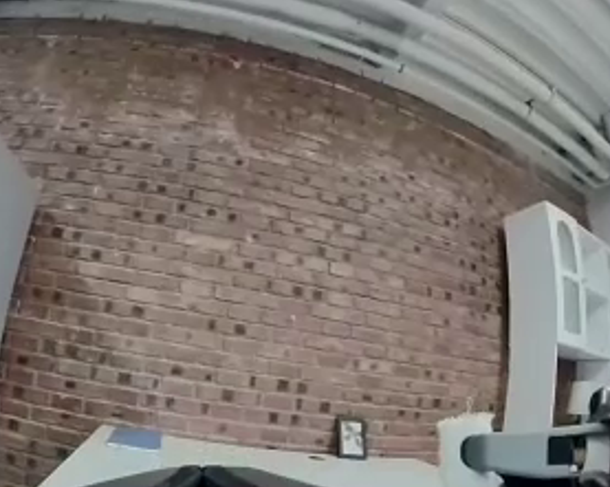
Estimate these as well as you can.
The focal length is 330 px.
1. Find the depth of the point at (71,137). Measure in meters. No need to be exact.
Around 1.1m.
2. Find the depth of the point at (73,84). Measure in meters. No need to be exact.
Around 1.2m.
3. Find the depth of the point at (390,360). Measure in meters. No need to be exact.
Around 1.3m.
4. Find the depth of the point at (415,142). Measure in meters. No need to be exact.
Around 1.8m.
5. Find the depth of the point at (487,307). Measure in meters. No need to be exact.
Around 1.6m.
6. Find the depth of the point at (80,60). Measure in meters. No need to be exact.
Around 1.2m.
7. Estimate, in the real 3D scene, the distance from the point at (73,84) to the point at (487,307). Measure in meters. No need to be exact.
approx 2.1m
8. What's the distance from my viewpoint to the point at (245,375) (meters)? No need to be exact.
The depth is 1.1m.
